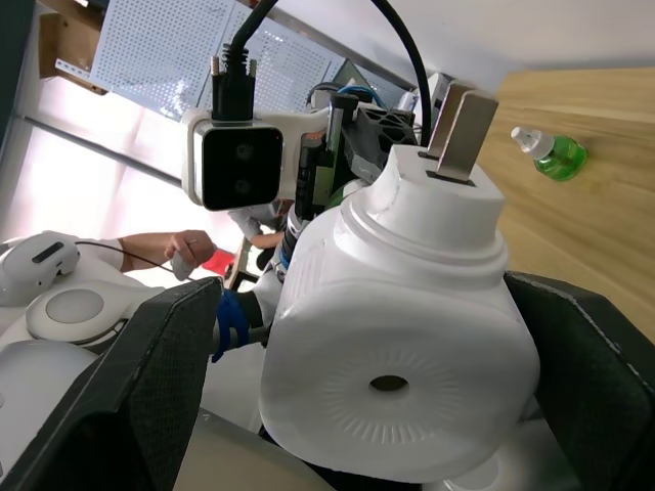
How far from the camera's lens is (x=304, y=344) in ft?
0.256

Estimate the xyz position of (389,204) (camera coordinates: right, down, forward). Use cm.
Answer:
(1.2, -0.8, 7.8)

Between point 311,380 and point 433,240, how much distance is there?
0.038m

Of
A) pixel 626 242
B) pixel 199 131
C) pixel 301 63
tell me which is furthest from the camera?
pixel 301 63

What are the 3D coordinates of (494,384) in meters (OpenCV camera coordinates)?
(0.034, 0.028, 0.081)

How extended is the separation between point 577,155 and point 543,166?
0.109ft

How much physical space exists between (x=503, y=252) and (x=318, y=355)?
4.3 centimetres

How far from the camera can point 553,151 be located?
421 millimetres

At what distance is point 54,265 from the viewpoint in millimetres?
354

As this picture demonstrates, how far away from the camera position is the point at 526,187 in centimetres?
48.8

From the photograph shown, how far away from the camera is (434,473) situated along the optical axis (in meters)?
0.098

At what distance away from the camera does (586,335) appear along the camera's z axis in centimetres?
6.9

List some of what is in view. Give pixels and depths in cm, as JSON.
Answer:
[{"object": "spare bottle", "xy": [544, 153], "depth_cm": 42.2}]

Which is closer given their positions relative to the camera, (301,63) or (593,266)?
(593,266)

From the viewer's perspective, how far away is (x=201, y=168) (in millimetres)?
188

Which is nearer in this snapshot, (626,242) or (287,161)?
(287,161)

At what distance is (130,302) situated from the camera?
1.109 ft

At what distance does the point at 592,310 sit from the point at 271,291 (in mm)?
336
